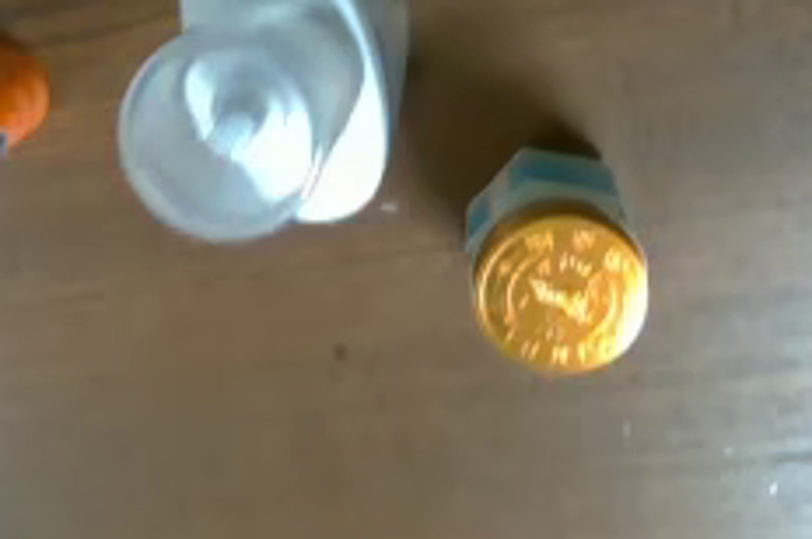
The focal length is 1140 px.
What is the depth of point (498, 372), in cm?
32.0
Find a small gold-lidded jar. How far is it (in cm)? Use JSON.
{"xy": [558, 267], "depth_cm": 25.3}
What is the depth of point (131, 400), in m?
0.339
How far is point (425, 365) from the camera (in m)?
0.322
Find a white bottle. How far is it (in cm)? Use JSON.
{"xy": [264, 96], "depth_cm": 15.6}
